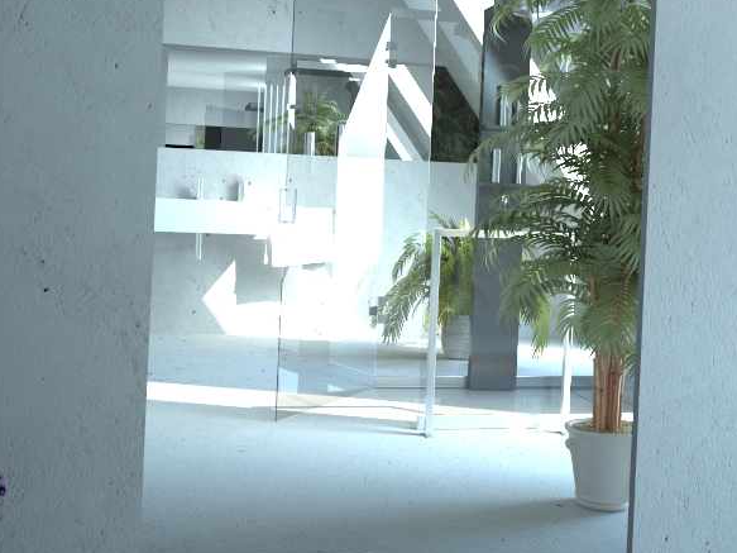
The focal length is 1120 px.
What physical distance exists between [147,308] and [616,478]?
3.71 ft

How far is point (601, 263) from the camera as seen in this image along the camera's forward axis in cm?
256

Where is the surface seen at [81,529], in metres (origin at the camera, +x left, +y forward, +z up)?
(0.58, 2.39, -0.51)

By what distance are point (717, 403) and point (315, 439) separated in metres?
0.95

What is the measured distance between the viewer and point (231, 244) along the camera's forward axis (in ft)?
7.89

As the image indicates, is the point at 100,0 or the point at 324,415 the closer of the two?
the point at 100,0

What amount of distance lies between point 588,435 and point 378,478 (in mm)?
495

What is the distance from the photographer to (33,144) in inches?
90.7

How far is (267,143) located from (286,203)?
133 millimetres

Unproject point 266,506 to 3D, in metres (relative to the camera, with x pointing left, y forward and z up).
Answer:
(0.21, 2.47, -0.49)

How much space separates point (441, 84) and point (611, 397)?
0.82 metres

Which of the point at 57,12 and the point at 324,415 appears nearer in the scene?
the point at 57,12

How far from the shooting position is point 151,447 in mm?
2413

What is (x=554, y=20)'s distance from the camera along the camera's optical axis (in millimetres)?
2487

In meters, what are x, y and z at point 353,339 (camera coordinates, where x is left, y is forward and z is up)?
(0.03, 2.47, -0.14)

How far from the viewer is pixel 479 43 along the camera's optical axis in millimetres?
2461

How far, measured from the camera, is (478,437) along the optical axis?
2537 millimetres

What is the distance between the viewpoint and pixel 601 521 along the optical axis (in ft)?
8.56

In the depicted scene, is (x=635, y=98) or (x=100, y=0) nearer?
(x=100, y=0)

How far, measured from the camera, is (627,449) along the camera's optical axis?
260cm

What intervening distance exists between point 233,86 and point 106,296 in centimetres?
50
